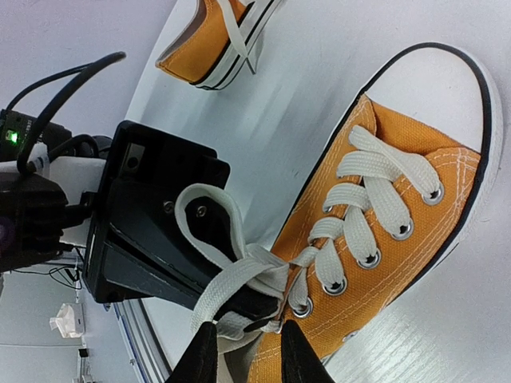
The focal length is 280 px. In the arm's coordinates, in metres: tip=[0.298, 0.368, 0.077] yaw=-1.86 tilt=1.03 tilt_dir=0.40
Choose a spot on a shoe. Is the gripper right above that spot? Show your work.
Shoe: pixel (210, 52)
Where the gripper would land: (255, 329)
Offset right in the image ≈ -0.094 m
Offset up in the image ≈ 0.217 m
Image right, in the arm's axes = (cos(yaw), sin(yaw)) = (cos(-1.86), sin(-1.86)) = (-0.285, -0.958)
Image up, in the arm's axes = (-sin(yaw), cos(yaw)) = (0.958, -0.285)
Move = offset right × image right + offset up × image up = -0.094 × (-0.285, -0.958) + 0.217 × (0.958, -0.285) = (0.235, 0.028) m
New position = tip + move = (0.298, 0.368) + (0.235, 0.028) = (0.533, 0.396) m
Distance to move = √(0.235² + 0.028²) = 0.237 m
Lined up (within 0.02 m)? 0.237 ≥ 0.02, so no
